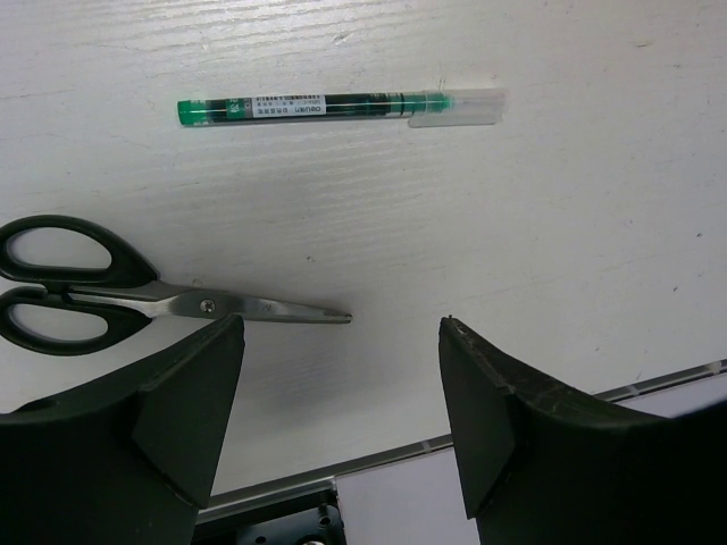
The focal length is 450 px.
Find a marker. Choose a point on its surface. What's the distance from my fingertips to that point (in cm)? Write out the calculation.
Where the fingertips would meet: at (338, 327), depth ≈ 14.9 cm
Marker: at (468, 107), depth ≈ 20.5 cm
Forward = object depth − fingertip depth = 20.5 − 14.9 = 5.6 cm
Right of the fingertips ≈ 5.8 cm
Down from the fingertips ≈ -9.5 cm
Total distance = √(forward² + right² + down²) = √(5.6² + 5.8² + (-9.5)²) = 12.5 cm
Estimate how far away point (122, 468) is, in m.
0.075
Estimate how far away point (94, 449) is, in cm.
6.7
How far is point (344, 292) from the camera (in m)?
0.227
